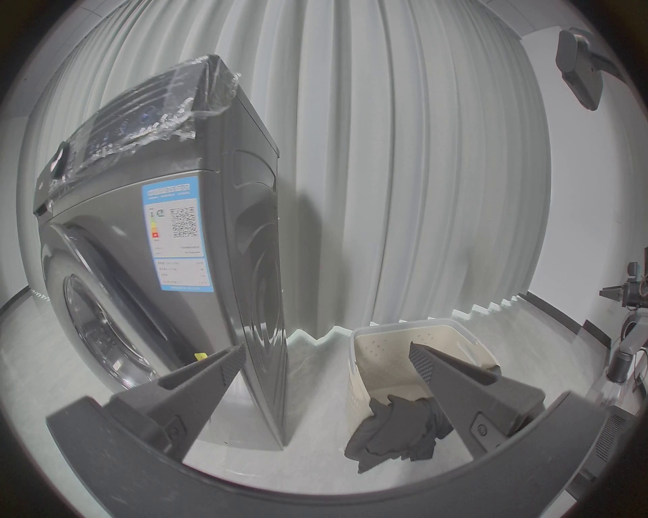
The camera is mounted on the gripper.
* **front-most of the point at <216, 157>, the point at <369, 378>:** point at <216, 157>
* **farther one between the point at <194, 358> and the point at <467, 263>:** point at <467, 263>
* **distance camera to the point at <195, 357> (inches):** 7.3
